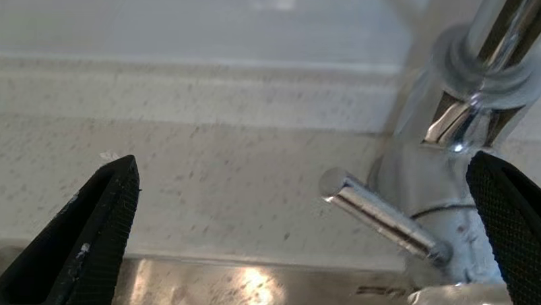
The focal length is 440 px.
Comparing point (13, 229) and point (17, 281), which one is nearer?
point (17, 281)

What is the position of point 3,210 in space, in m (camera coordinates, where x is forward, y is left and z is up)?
(0.255, 0.159, -0.034)

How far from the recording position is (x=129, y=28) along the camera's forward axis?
0.803 ft

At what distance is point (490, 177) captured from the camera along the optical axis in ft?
0.35

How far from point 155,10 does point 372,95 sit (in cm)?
13.3

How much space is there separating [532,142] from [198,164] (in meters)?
0.22

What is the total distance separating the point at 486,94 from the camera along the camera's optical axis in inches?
6.30

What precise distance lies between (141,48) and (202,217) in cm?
10.3

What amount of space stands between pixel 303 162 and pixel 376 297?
10.0 centimetres

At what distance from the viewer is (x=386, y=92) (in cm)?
26.7

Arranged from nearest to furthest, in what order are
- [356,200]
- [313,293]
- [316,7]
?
[356,200], [316,7], [313,293]

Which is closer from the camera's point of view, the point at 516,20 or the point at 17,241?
the point at 516,20

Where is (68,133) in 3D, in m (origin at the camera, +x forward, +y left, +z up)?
(0.288, 0.133, 0.012)

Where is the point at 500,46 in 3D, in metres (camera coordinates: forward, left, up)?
(0.152, -0.078, 0.036)

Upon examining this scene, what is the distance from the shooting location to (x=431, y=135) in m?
0.19

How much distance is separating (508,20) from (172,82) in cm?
18.4

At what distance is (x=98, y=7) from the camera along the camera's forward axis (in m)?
0.23

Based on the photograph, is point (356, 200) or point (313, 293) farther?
point (313, 293)

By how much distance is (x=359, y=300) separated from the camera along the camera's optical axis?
0.29m

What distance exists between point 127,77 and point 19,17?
0.06 meters

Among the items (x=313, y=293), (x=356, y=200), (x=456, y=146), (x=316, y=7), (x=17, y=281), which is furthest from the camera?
(x=313, y=293)

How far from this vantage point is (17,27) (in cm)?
24.7

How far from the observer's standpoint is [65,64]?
0.871 ft
